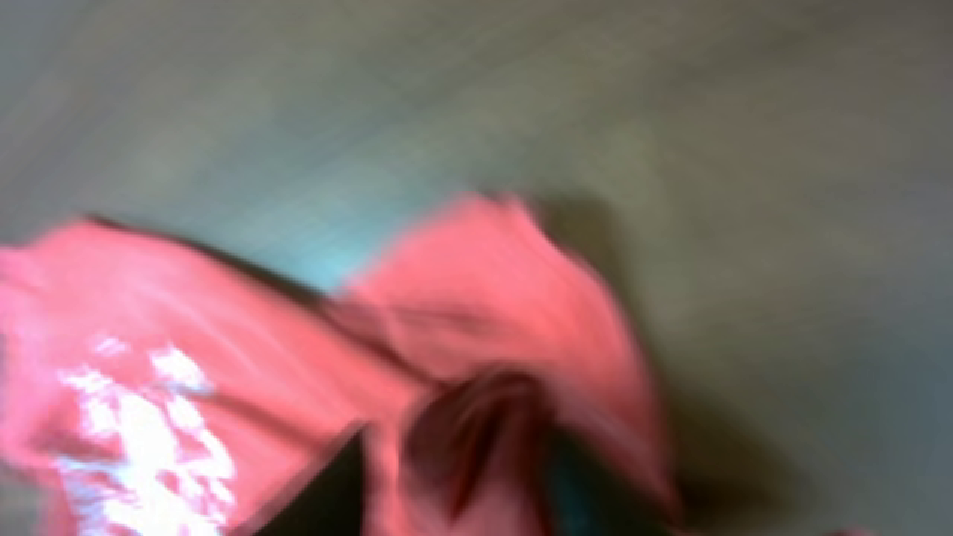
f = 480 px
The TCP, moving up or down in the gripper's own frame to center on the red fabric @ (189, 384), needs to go 14.0 cm down.
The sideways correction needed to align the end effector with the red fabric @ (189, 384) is 19.5 cm to the left.
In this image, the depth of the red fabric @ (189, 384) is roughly 33.0 cm.
